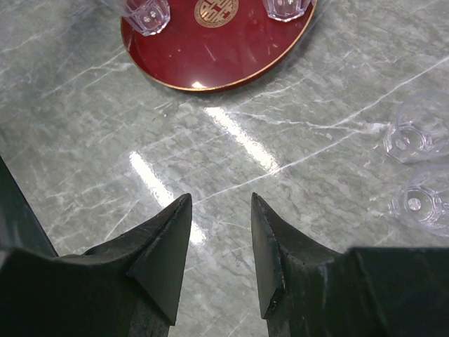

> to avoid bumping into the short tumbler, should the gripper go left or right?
left
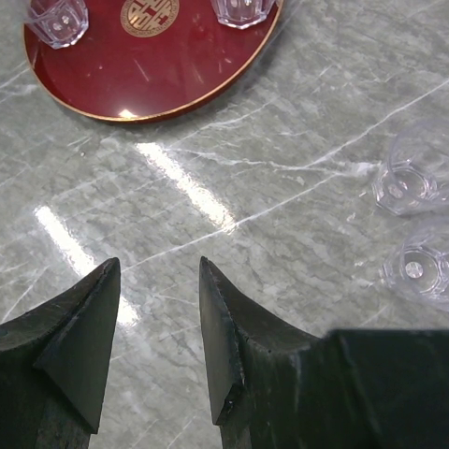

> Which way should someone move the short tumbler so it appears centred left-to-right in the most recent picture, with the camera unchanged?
left
